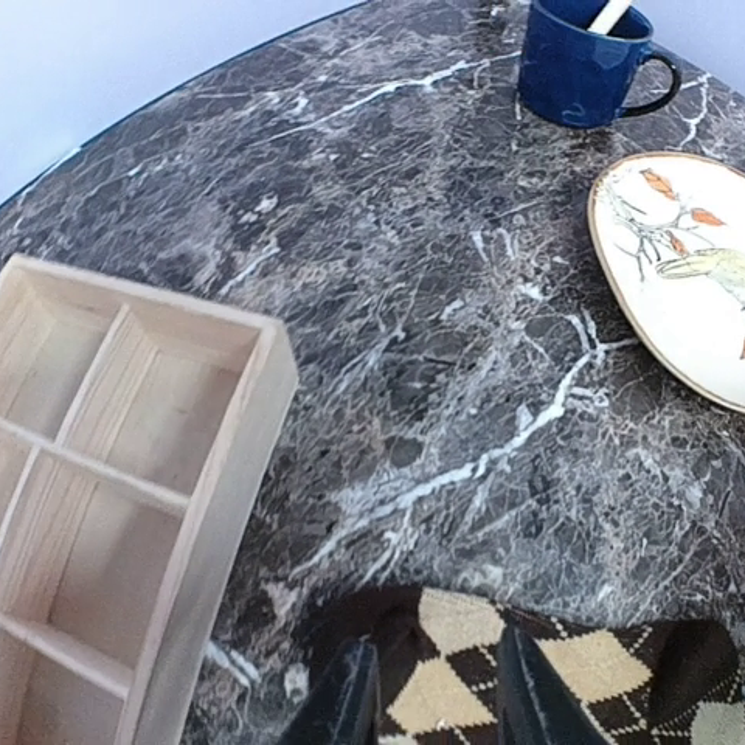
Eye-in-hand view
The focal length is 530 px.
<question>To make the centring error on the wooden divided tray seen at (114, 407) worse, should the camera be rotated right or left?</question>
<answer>right</answer>
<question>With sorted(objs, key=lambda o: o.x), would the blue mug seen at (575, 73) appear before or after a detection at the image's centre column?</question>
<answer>after</answer>
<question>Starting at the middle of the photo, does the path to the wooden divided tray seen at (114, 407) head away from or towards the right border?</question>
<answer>away from</answer>
